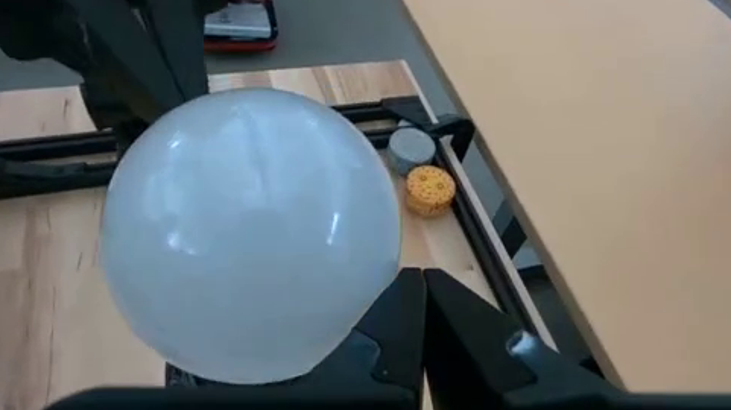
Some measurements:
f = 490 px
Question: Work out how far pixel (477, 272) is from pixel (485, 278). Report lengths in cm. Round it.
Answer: around 1 cm

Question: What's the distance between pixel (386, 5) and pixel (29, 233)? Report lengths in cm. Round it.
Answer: around 220 cm

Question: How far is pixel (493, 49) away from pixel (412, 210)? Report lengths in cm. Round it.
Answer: around 39 cm

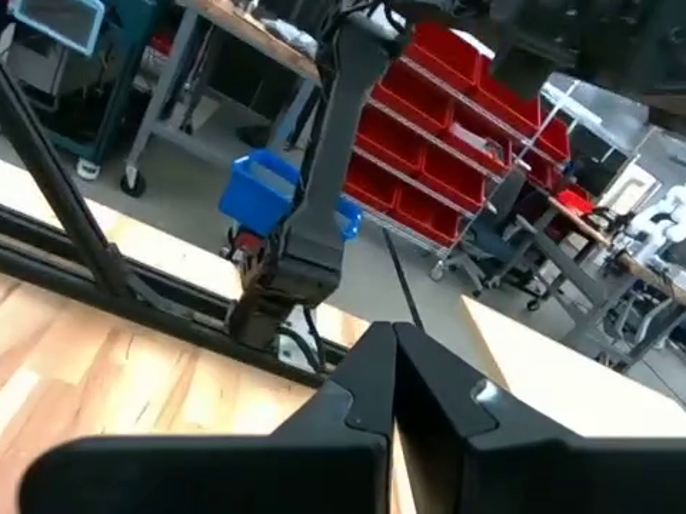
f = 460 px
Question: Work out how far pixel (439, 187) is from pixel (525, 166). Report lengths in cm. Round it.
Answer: around 84 cm

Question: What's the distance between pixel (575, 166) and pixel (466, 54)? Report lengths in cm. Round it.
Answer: around 191 cm

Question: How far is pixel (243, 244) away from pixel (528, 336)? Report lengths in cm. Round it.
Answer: around 139 cm

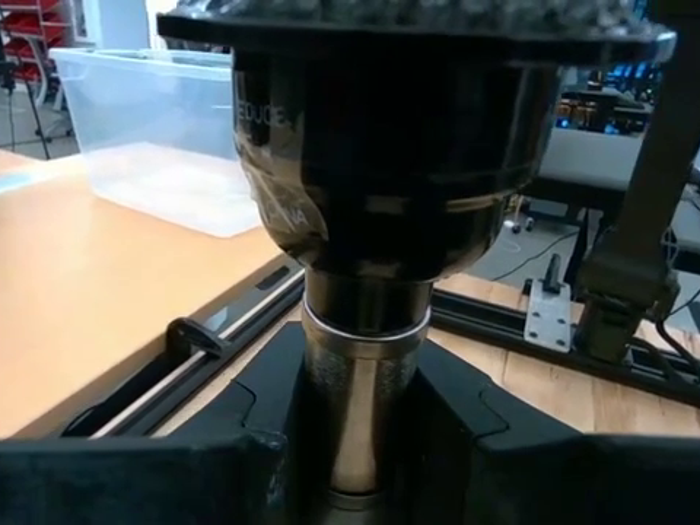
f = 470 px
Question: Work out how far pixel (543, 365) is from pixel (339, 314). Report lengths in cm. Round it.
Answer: around 47 cm

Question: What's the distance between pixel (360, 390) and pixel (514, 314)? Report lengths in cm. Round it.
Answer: around 50 cm

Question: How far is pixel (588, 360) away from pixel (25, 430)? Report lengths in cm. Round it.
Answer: around 49 cm

